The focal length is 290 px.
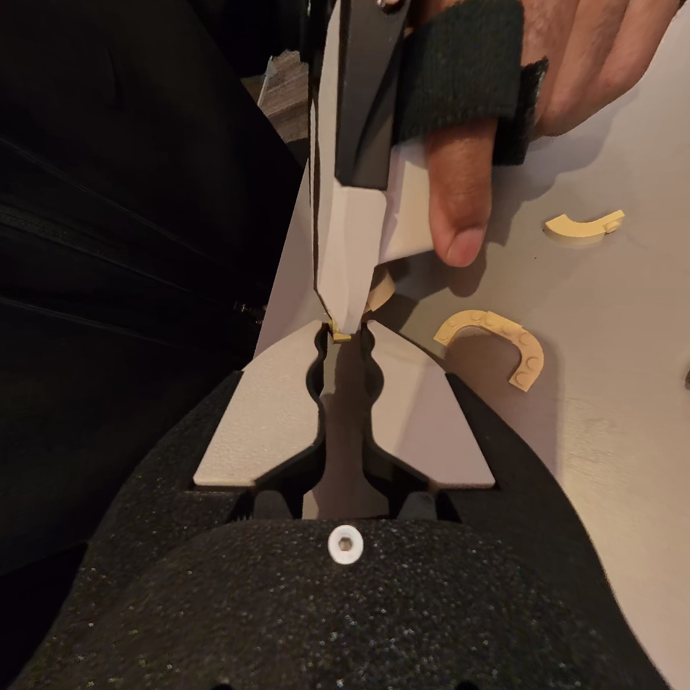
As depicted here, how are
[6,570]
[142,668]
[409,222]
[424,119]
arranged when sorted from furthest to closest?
[6,570]
[409,222]
[424,119]
[142,668]

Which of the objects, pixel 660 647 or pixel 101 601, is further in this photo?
pixel 660 647

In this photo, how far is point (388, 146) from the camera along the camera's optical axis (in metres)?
0.077

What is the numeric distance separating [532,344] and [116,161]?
23.0 centimetres

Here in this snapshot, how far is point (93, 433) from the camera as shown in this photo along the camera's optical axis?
0.554 ft

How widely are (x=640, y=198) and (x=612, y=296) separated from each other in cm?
4.6

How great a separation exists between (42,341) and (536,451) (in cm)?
23.2

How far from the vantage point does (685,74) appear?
128 mm

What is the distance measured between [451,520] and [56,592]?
28.7 cm

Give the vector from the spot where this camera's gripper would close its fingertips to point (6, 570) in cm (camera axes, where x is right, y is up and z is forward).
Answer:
(-18.8, -13.5, 1.7)

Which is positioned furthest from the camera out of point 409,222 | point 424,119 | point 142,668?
point 409,222

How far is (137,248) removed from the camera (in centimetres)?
16.6

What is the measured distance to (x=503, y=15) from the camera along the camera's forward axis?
0.219ft

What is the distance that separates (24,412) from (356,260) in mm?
178

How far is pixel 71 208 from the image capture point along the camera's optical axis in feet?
0.469

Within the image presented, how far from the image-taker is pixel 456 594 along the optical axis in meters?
0.044

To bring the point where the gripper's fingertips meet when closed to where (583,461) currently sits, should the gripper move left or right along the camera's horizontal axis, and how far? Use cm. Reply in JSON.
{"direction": "right", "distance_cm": 9.2}

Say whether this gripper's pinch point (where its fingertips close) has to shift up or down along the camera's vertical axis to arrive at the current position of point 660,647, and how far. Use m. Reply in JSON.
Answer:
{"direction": "down", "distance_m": 0.105}

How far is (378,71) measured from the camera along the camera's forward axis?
0.214 ft

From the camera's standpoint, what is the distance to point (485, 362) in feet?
0.452

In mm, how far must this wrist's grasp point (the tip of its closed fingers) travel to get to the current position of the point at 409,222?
61

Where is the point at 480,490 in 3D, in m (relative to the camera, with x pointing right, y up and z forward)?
(0.029, -0.032, 0.063)

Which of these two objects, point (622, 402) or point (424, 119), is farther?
point (622, 402)

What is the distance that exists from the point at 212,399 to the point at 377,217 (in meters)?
0.072

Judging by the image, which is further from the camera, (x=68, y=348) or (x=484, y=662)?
(x=68, y=348)

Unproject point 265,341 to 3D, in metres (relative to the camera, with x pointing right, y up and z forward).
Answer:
(-0.059, 0.003, 0.214)

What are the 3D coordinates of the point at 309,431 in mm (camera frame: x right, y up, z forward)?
(-9, -22, 74)
